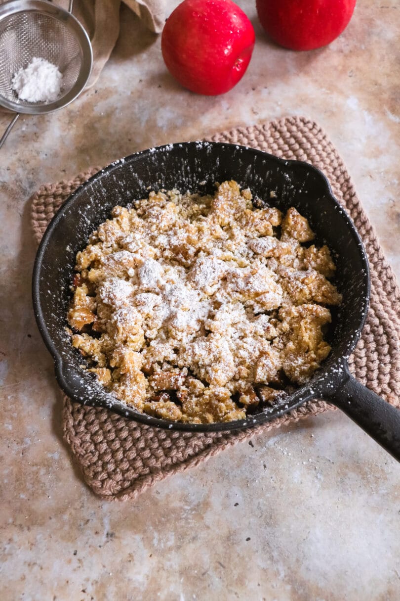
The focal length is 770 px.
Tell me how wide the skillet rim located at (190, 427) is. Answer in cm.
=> 25.0 cm
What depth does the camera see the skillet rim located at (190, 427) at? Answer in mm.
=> 560 mm
